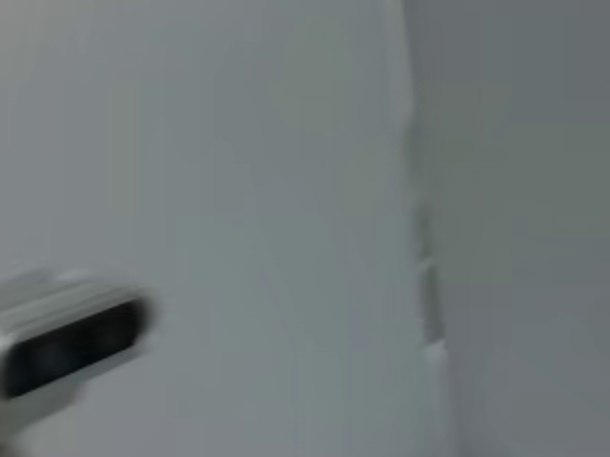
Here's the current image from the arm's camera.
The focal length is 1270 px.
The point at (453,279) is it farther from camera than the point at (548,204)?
yes
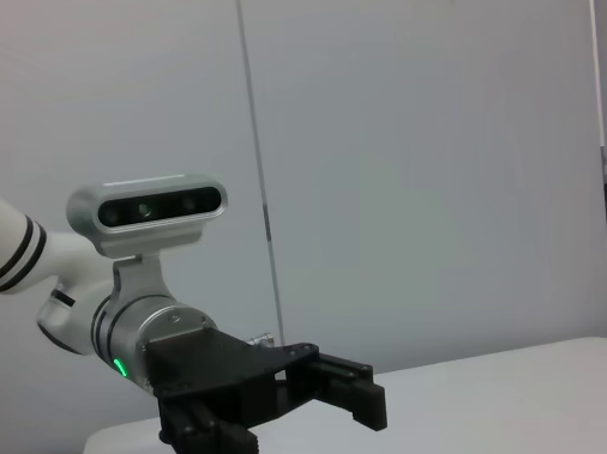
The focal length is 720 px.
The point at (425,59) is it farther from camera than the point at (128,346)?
yes
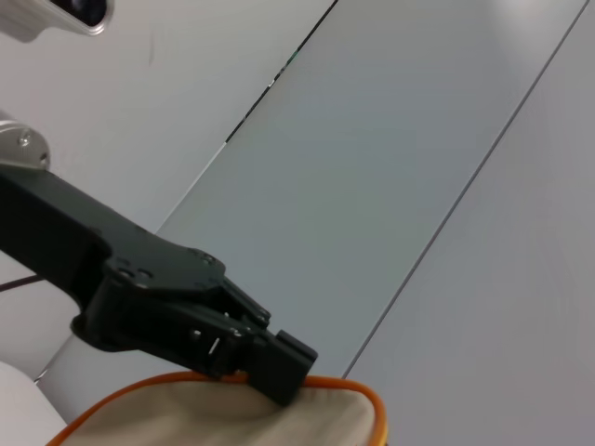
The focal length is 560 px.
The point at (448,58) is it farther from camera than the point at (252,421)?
yes
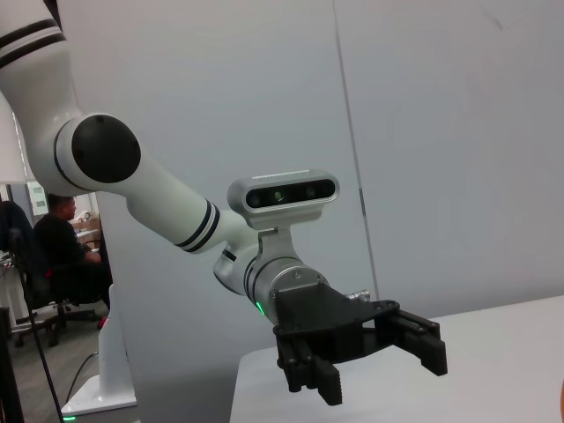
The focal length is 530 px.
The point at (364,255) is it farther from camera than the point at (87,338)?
no
